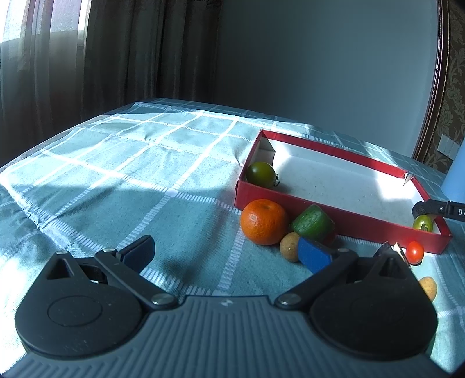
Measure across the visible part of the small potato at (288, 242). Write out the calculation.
Actual size ≈ 2.4 cm
Endpoints: (287, 261), (290, 232)
Size in pixels = √((290 − 287)² + (261 − 232)²) = 29 px
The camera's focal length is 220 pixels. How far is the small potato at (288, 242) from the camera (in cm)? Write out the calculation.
Distance = focal length × actual size ÷ size in pixels = 220 × 2.4 ÷ 29 = 18.2 cm
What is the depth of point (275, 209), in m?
0.184
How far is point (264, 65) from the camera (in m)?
1.076
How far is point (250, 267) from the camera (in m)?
0.166
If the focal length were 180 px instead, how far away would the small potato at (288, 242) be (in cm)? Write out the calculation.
Distance = focal length × actual size ÷ size in pixels = 180 × 2.4 ÷ 29 = 14.9 cm
